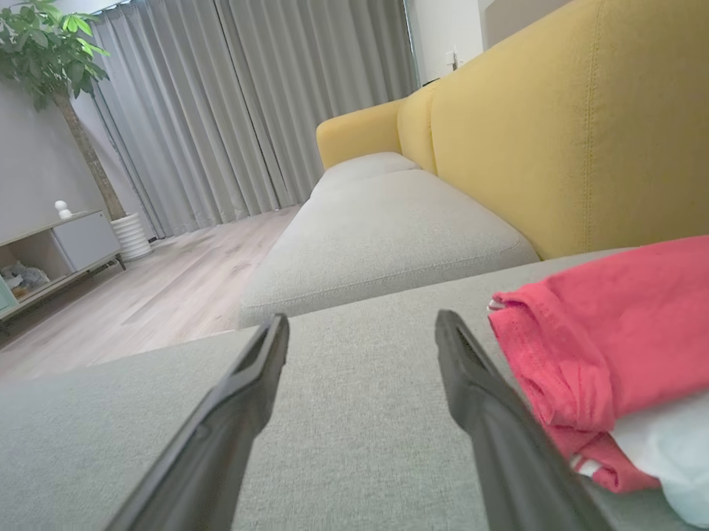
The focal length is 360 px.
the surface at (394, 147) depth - 2.695 m
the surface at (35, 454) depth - 0.302 m
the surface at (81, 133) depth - 2.909 m
